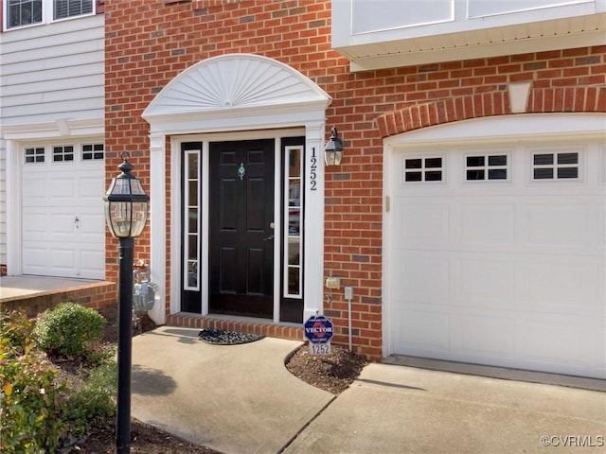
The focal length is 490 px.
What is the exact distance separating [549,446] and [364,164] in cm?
294

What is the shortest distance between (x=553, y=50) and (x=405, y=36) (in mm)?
1299

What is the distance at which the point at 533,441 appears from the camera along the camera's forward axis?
3.42 m

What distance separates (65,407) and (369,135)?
11.7 ft

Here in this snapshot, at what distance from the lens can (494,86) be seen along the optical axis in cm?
461

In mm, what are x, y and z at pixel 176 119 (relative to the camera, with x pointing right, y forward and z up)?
(-1503, 5875, 1278)

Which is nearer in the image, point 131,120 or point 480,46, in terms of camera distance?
point 480,46

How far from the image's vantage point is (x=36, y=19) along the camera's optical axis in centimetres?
762

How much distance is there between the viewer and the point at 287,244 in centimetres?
559

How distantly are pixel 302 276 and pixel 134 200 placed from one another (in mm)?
2866

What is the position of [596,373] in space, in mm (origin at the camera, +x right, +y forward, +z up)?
(2697, 4547, -1346)

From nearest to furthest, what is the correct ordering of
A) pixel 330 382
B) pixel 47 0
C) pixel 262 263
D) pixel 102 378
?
pixel 102 378 < pixel 330 382 < pixel 262 263 < pixel 47 0

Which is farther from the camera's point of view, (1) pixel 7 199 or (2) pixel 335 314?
(1) pixel 7 199

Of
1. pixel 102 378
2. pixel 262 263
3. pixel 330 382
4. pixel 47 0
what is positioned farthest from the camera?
pixel 47 0

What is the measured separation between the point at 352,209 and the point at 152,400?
2.61 m

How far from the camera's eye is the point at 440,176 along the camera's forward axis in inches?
199

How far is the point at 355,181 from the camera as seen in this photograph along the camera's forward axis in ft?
16.8

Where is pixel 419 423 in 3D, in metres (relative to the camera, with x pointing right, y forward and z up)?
(0.87, 3.68, -1.46)

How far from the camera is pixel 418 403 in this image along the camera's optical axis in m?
4.03

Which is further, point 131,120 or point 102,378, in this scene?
point 131,120

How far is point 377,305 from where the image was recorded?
5039 millimetres

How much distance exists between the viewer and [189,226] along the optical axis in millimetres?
6105

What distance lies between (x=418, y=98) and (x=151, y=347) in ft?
12.2
